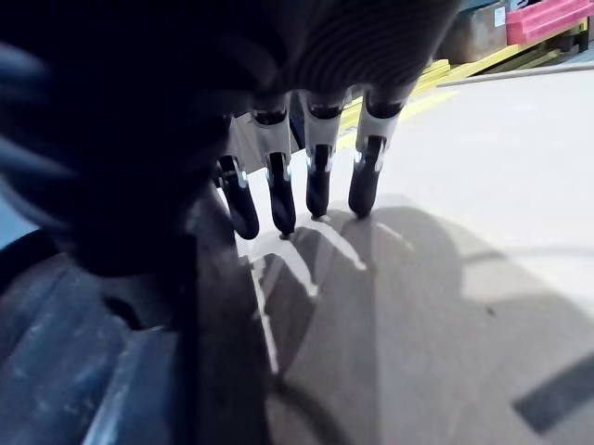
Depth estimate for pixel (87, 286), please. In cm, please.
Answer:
11.8 centimetres
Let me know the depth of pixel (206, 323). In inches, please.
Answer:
3.0 inches
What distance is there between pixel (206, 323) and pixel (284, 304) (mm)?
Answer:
32 millimetres
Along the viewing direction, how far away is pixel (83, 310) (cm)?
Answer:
10.6 centimetres
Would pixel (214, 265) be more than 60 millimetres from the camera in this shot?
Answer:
Yes
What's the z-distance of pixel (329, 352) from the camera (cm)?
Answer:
7.8 centimetres
